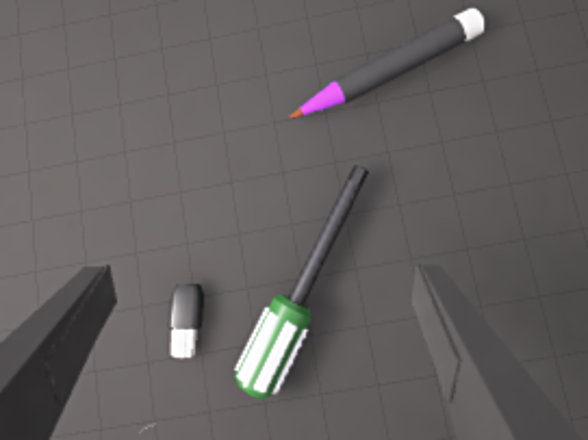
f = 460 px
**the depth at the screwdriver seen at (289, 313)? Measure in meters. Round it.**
0.24 m

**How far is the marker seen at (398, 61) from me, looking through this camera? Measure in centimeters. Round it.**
26 cm

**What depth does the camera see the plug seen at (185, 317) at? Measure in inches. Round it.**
10 in

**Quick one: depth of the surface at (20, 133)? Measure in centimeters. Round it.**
30 cm

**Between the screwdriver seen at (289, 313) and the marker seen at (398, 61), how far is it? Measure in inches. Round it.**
6 in

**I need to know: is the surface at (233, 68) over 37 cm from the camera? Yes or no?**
No

